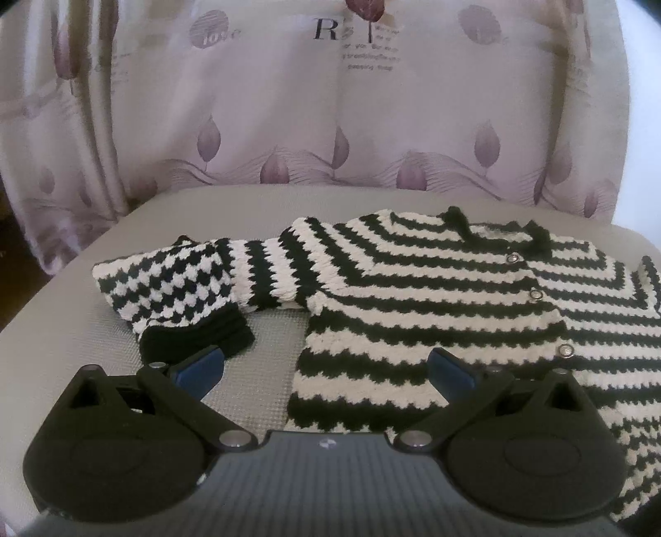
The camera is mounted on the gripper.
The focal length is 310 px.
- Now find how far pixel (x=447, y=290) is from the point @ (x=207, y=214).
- 361 mm
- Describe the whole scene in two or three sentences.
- A black-and-cream striped knit cardigan is spread out on a pale beige surface with one sleeve stretched to the left. Behind it hangs a pale curtain printed with purplish leaves and some lettering. The dark gripper with its two fingers fills the bottom of the view.
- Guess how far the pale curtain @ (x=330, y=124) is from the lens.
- 486 mm
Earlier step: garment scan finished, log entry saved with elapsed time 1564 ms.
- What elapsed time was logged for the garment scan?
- The logged elapsed time was 1564 ms.
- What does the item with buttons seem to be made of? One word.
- Yarn
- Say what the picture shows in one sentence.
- A gripper's view of a striped knit cardigan lying on a light surface in front of a leaf-print curtain.
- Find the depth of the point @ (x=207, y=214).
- 456 mm
